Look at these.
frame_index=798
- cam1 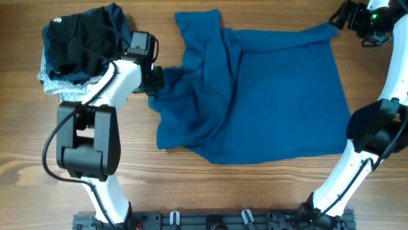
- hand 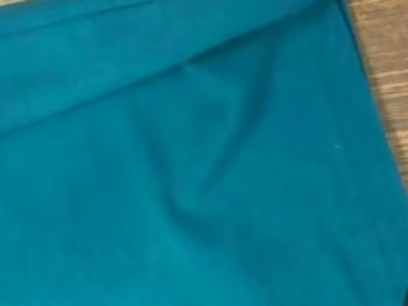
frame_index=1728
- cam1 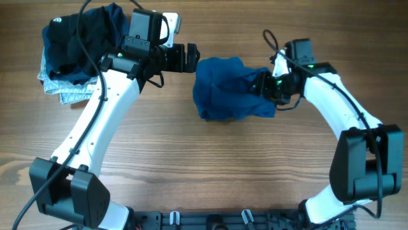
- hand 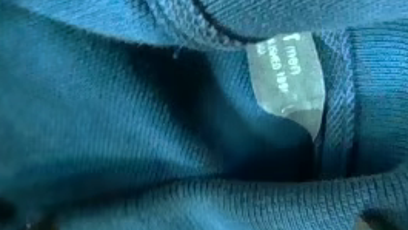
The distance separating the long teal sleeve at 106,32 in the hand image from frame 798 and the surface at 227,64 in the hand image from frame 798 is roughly 7 centimetres.
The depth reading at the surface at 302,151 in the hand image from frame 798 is 29 centimetres.
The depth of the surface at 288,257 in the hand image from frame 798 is 29 centimetres.
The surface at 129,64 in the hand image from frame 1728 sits 12 centimetres from the camera.
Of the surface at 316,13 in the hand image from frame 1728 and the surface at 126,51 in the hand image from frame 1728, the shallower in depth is the surface at 316,13 in the hand image from frame 1728.
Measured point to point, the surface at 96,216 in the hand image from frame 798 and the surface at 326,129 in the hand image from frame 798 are 13 centimetres apart.
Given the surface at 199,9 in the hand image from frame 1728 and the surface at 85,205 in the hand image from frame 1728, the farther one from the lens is the surface at 85,205 in the hand image from frame 1728.
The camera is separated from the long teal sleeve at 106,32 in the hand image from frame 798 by 30 centimetres.
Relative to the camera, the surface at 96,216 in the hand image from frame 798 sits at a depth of 32 centimetres.
